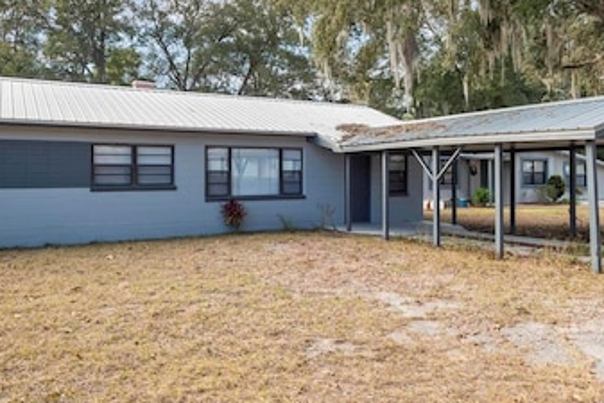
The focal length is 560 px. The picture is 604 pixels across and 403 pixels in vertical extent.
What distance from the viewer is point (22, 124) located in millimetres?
10693

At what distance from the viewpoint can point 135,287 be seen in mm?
7444

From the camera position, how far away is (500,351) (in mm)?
5001

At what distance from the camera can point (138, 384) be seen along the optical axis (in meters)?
4.21

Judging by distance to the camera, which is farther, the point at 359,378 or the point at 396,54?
the point at 396,54

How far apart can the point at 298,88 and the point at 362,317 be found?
2644cm

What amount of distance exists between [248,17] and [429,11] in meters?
18.2

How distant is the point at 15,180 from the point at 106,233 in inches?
82.7

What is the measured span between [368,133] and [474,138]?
4.12 meters

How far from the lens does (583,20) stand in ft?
47.2

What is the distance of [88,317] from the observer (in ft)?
19.6

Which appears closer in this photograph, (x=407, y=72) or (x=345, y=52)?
(x=407, y=72)

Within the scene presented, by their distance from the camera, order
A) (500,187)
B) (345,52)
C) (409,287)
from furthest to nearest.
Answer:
(345,52) > (500,187) > (409,287)

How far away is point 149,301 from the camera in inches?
263

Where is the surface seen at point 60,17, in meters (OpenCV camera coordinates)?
(-12.47, -9.53, 28.17)

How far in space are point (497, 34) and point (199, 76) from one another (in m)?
20.1

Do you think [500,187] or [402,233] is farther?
[402,233]

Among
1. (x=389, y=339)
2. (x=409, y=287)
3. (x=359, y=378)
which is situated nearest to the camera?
(x=359, y=378)

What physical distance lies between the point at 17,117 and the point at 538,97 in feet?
84.1

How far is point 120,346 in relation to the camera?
5051 millimetres

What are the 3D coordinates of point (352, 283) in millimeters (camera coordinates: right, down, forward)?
(688, 1124, 7850)

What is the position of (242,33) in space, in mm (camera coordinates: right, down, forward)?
(-3152, -8981, 29322)

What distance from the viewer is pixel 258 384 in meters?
4.22
